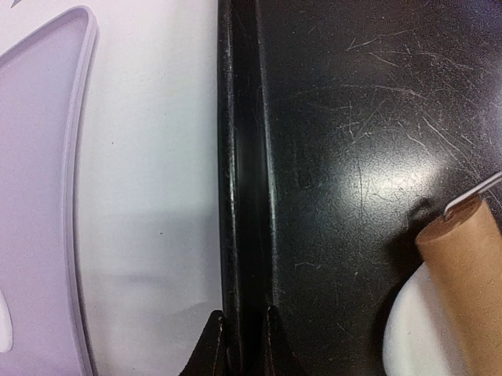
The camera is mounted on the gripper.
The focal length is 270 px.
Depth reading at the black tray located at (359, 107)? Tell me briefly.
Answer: 10.2 cm.
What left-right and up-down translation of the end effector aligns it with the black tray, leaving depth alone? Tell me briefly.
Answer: 4.9 cm to the right and 7.3 cm up, roughly.
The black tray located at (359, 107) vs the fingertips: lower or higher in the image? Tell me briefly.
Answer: In the image, the black tray located at (359, 107) appears higher than the fingertips.
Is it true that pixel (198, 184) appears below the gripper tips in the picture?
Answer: No.
